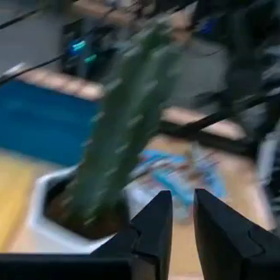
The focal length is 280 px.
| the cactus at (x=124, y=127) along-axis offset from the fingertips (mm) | 151 |
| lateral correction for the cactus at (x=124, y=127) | left |
